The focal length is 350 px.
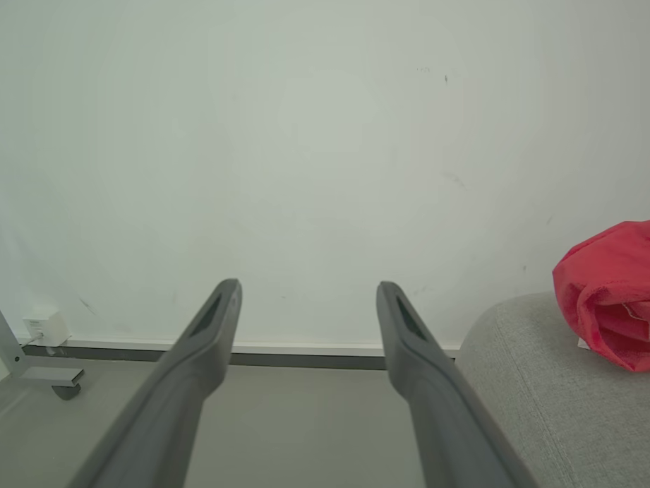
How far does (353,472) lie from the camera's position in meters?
0.57

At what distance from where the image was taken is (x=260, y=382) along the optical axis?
80.2 centimetres

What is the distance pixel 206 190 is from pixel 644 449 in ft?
2.33

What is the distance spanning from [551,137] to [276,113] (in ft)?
1.51

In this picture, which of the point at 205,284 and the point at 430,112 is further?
the point at 205,284

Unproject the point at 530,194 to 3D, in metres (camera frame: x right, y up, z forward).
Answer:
(0.353, 0.085, 0.606)

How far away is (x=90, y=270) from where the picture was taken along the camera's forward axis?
2.683 feet

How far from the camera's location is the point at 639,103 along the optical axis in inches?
20.89

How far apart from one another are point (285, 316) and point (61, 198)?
579 mm

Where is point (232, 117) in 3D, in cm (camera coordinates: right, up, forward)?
(-17.1, 23.0, 63.6)

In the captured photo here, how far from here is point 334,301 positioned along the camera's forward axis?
0.75 metres

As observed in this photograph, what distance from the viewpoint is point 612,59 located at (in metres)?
0.52

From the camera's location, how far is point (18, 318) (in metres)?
0.92

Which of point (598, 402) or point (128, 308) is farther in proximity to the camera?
point (128, 308)

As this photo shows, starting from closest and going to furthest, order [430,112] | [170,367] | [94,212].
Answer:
[170,367] → [430,112] → [94,212]

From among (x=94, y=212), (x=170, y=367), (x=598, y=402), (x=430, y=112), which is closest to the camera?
(x=170, y=367)

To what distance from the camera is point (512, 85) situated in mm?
551

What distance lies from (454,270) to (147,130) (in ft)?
2.16

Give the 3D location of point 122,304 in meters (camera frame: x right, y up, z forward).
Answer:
(-0.521, -0.155, 0.845)

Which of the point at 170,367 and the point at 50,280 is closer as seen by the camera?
the point at 170,367

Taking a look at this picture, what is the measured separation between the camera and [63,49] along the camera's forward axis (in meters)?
0.64

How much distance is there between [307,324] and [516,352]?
497 mm

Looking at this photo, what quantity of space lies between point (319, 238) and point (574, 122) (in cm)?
46.6
